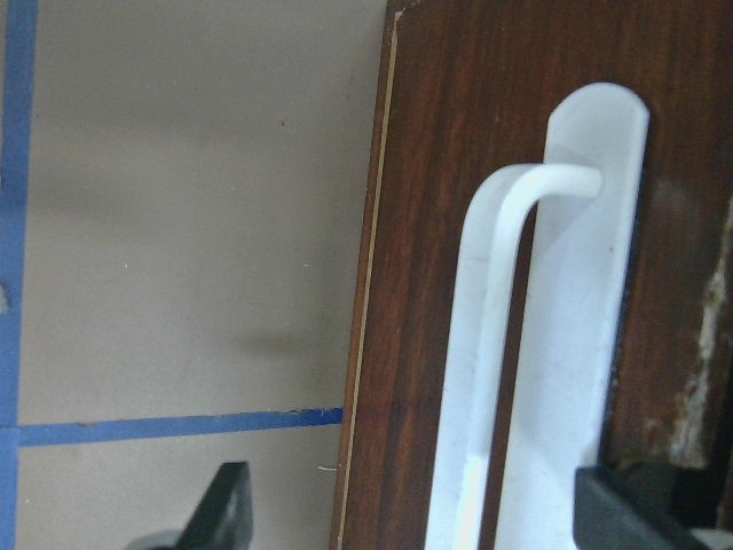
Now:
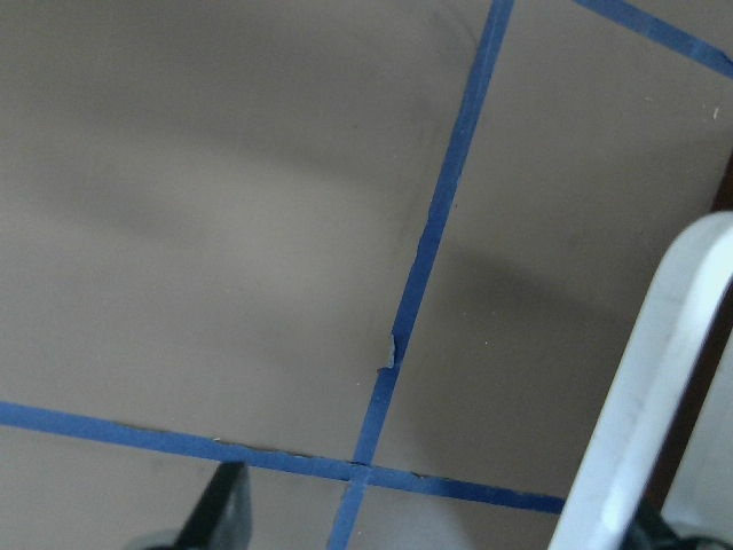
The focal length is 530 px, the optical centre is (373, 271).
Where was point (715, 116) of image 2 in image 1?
out of view
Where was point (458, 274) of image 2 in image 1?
[65, 194]
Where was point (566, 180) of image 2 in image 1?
[173, 73]
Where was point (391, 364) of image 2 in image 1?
[5, 309]
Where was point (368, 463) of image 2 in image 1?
[13, 424]
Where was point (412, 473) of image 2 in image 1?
[75, 424]
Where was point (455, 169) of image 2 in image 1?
[21, 72]
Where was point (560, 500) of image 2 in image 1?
[267, 414]
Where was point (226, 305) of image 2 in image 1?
out of view
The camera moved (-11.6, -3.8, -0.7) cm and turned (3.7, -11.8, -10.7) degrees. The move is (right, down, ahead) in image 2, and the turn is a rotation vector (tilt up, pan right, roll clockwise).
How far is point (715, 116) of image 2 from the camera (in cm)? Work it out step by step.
Same point in image 1: out of view, so can't triangulate
Depth ≈ 26.9 cm
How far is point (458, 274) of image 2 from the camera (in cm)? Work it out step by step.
Same point in image 1: (65, 194)
Lens distortion: small
With the camera's turn undone = (65, 194) rotated by (-3.7, 11.8, 10.7) degrees = (213, 193)
Parallax in x = 213 − 458 = -245 px
Pixels from centre = 213 − 373 = -160 px
Depth = (focal length × move right − pixels from centre × move ahead) / parallax = (530 × (-11.6) − (-160) × (-0.7)) / (-245) = (-6148 − 112) / (-245) = -6260 / (-245) = 25.6 cm
